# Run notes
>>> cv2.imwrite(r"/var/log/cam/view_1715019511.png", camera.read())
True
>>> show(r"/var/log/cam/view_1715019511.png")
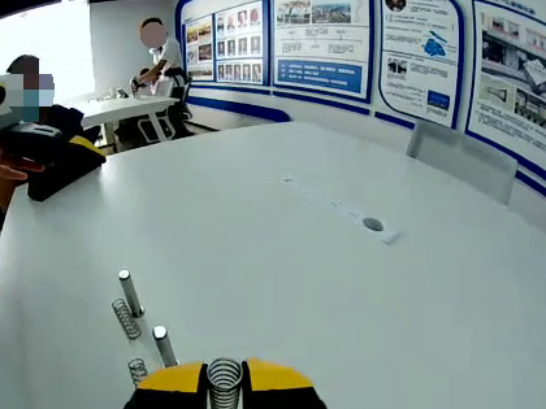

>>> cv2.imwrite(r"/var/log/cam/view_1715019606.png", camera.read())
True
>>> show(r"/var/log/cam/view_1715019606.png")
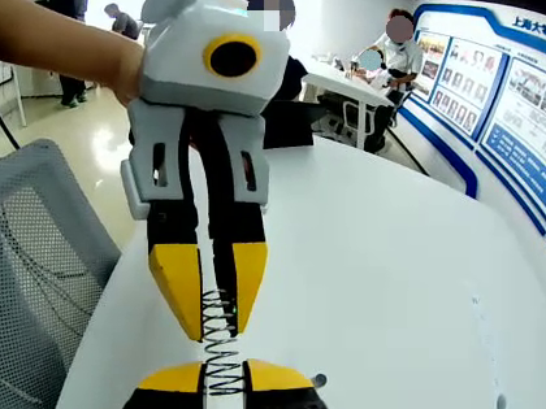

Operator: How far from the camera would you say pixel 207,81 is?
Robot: 132 millimeters
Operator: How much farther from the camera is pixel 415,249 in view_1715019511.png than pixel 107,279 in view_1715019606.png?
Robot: 126 millimeters
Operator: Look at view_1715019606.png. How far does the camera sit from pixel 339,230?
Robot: 433 millimeters
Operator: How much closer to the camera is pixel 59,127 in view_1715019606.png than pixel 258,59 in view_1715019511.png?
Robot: 903 millimeters
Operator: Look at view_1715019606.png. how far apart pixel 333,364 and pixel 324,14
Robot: 4517 millimeters
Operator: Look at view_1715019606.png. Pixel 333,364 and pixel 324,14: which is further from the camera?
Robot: pixel 324,14
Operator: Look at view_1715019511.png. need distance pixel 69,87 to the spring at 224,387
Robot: 4623 millimeters
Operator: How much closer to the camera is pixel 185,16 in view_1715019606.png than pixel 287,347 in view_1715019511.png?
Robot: 137 millimeters
